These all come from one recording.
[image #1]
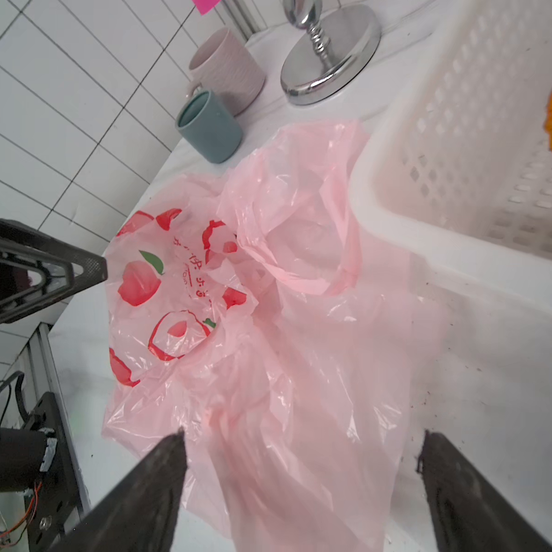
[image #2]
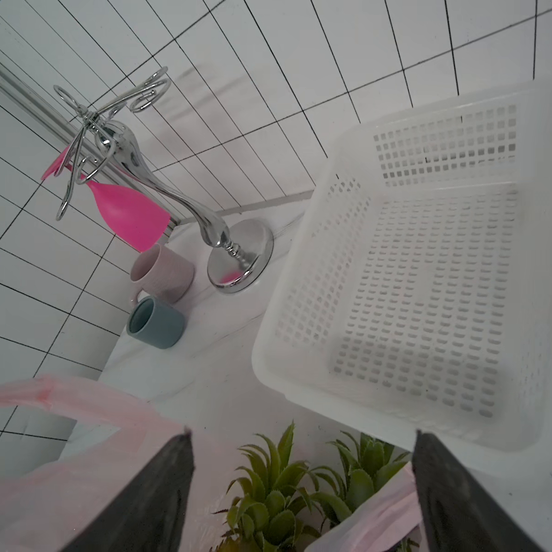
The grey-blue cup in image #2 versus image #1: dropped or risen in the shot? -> dropped
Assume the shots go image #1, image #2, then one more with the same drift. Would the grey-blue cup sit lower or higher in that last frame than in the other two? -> lower
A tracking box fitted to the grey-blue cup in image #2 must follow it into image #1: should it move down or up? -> up
